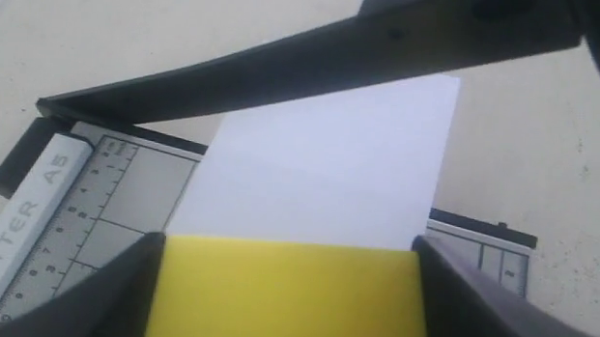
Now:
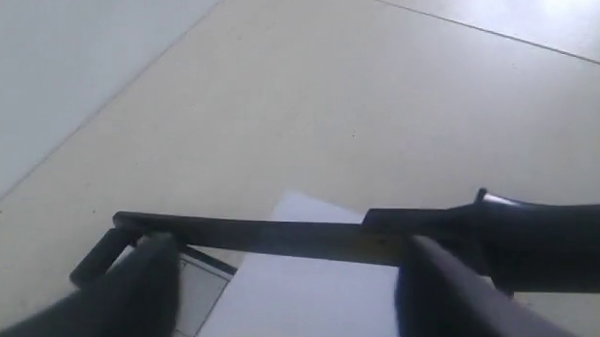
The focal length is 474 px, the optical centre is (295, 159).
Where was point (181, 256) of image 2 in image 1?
[129, 139]
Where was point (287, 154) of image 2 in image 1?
[256, 12]
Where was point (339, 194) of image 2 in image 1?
hidden
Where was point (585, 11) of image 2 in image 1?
out of view
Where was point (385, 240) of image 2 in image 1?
[403, 30]
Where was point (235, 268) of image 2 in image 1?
[205, 146]
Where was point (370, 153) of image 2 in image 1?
out of view
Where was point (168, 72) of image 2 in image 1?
out of view
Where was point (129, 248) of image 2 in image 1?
[59, 136]
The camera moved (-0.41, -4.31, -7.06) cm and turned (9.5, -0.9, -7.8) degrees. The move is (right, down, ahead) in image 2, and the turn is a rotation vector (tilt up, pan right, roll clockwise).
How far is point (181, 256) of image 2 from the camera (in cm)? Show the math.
Match in image 1: (129, 139)
Lens distortion: small
Without the rotation = (129, 139) rotated by (-9.5, 0.9, 7.8) degrees = (136, 196)
Shift in y = 196 - 256 = -60 px
Pixels from centre = 196 - 159 = 37 px
Depth = (focal length × move down - pixels from centre × move ahead) / shift = (474 × (-4.31) - 37 × (-7.06)) / (-60) = (-2042.94 - (-261.22)) / (-60) = -1781.72 / (-60) = 29.7 cm
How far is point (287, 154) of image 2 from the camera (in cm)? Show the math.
Match in image 1: (256, 12)
Lens distortion: small
Without the rotation = (256, 12) rotated by (-9.5, 0.9, 7.8) degrees = (279, 91)
Shift in y = 91 - 154 = -63 px
Pixels from centre = 91 - 159 = -68 px
Depth = (focal length × move down - pixels from centre × move ahead) / shift = (474 × (-4.31) - (-68) × (-7.06)) / (-63) = (-2042.94 - 480.08) / (-63) = -2523.02 / (-63) = 40.0 cm
